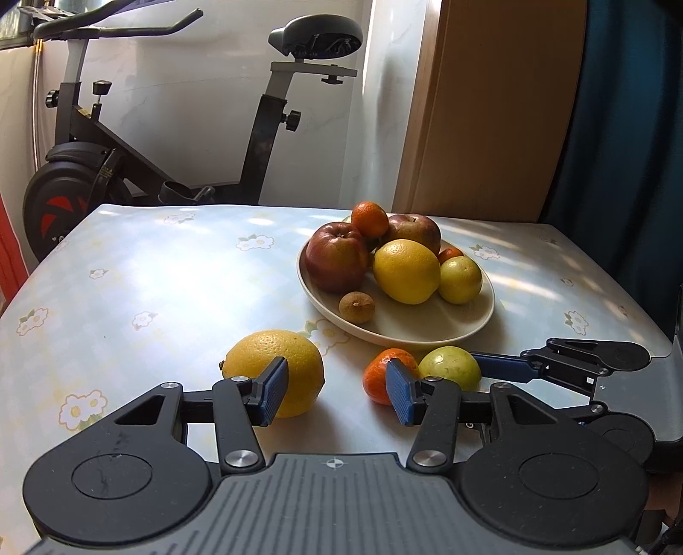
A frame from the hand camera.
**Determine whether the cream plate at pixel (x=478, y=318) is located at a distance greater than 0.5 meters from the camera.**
no

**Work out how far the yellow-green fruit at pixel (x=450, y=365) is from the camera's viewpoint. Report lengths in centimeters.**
Looks like 19.9 centimeters.

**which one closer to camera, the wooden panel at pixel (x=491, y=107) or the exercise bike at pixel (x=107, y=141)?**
The wooden panel is the nearer one.

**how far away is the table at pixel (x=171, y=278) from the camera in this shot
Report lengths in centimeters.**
Around 29.9 centimeters.

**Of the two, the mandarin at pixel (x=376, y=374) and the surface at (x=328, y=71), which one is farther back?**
The surface at (x=328, y=71), by depth.

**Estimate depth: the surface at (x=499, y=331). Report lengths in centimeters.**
It's about 28.6 centimeters away.

